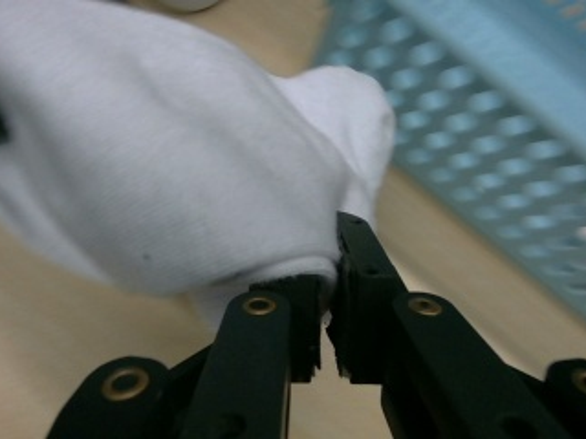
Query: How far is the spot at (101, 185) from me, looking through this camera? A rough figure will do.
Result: 8 centimetres.
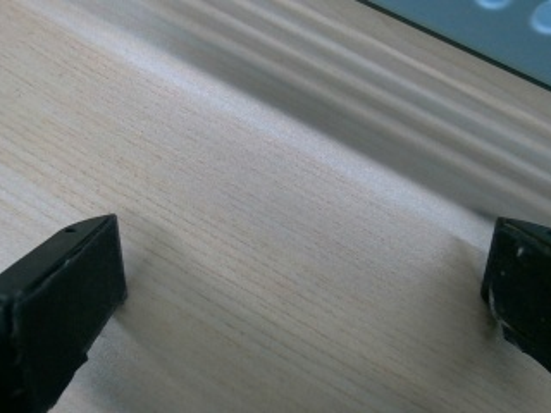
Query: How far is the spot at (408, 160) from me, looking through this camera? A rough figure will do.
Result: 11 centimetres.
